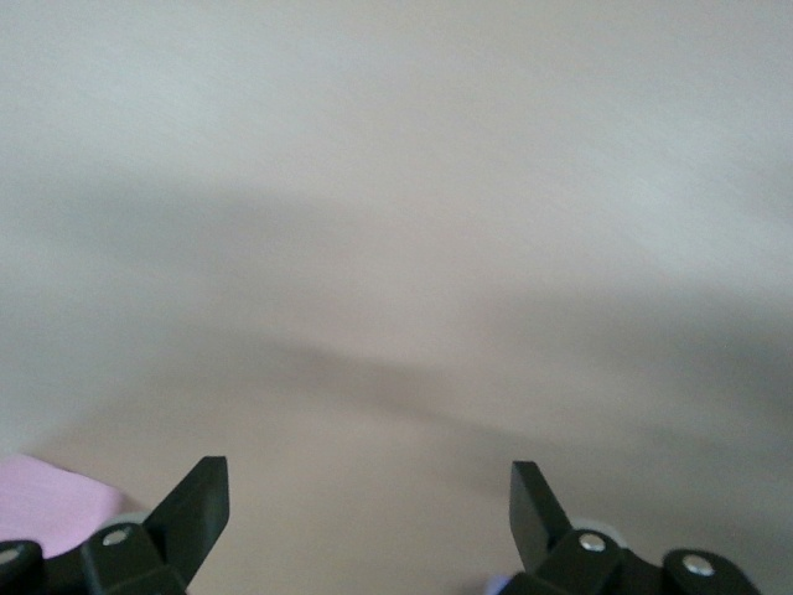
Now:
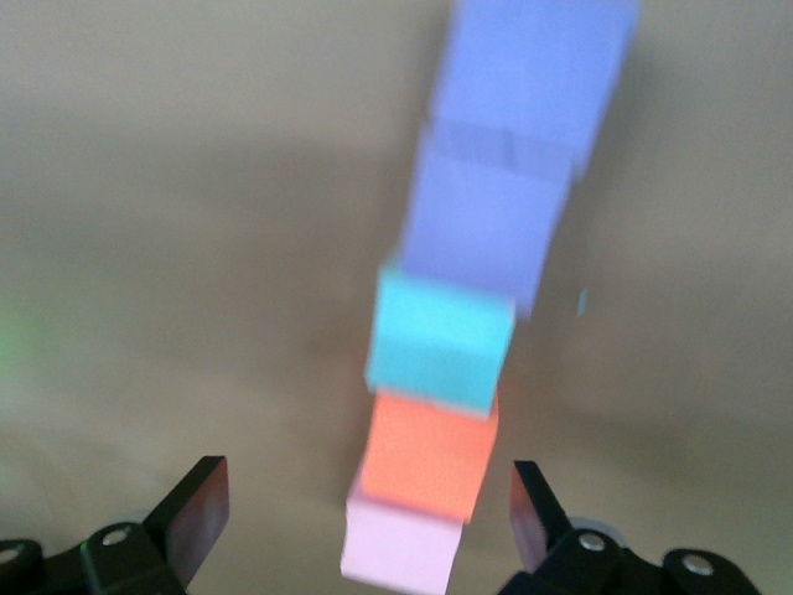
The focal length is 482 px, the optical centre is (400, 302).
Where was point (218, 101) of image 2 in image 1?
[283, 553]
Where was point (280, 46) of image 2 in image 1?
[346, 519]
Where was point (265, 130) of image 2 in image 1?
[327, 578]
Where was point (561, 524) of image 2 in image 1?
on the gripper
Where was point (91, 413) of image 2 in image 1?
out of view
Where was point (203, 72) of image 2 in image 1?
[271, 532]
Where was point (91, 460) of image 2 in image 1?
out of view
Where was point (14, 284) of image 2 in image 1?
out of view
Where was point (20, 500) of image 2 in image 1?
out of view
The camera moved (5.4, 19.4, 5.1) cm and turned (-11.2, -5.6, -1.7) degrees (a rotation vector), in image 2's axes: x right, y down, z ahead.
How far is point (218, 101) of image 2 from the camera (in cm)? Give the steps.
Match in image 1: (283, 553)
Lens distortion: small
Without the rotation = (283, 553) rotated by (11.2, 5.6, 1.7) degrees = (333, 437)
Shift in y = 437 - 101 = 336 px
Pixels from centre = 437 - 302 = 135 px
Depth = (focal length × move down - pixels from centre × move ahead) / shift = (482 × 19.4 - 135 × 5.1) / 336 = (9350.8 - 688.5) / 336 = 8662.3 / 336 = 25.8 cm
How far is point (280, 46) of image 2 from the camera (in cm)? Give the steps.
Match in image 1: (346, 519)
Lens distortion: small
Without the rotation = (346, 519) rotated by (11.2, 5.6, 1.7) degrees = (391, 412)
Shift in y = 412 - 46 = 366 px
Pixels from centre = 412 - 302 = 110 px
Depth = (focal length × move down - pixels from centre × move ahead) / shift = (482 × 19.4 - 110 × 5.1) / 366 = (9350.8 - 561) / 366 = 8789.8 / 366 = 24.0 cm
